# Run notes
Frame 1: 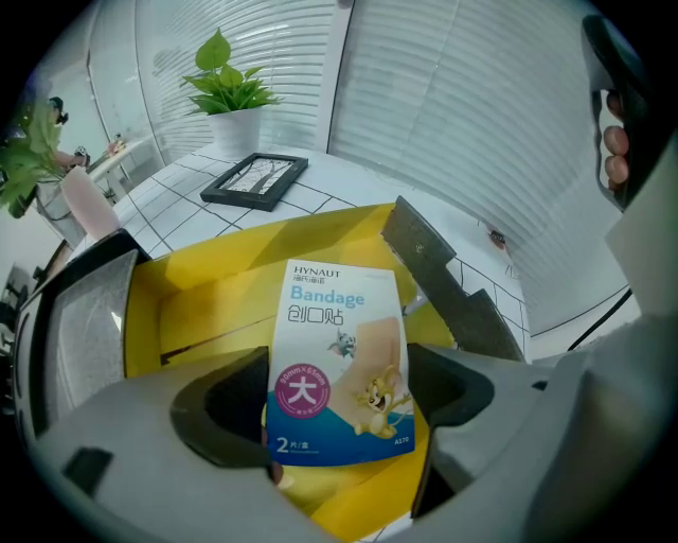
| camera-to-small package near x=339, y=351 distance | 10.1 centimetres |
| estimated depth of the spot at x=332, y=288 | 11.5 centimetres |
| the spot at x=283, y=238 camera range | 12.4 centimetres |
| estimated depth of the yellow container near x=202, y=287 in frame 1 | 11.2 centimetres |
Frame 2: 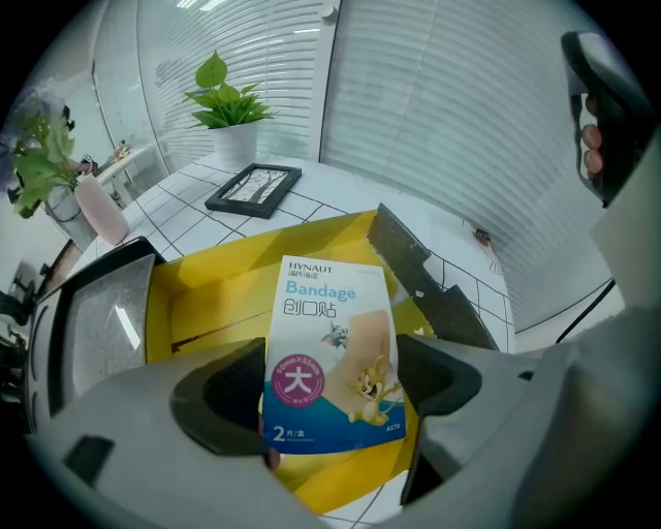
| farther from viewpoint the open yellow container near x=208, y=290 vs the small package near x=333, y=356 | the open yellow container |
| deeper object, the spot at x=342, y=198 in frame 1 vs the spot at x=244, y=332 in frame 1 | the spot at x=342, y=198 in frame 1 |
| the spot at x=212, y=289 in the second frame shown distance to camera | 13.1 centimetres |
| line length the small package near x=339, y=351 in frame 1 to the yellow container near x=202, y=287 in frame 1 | 12.4 centimetres |
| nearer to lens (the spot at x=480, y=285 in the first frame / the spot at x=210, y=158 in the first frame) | the spot at x=480, y=285 in the first frame |
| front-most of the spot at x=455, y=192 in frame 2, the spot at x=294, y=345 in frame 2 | the spot at x=294, y=345 in frame 2 |
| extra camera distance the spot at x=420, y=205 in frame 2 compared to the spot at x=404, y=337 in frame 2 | 20.2 centimetres |
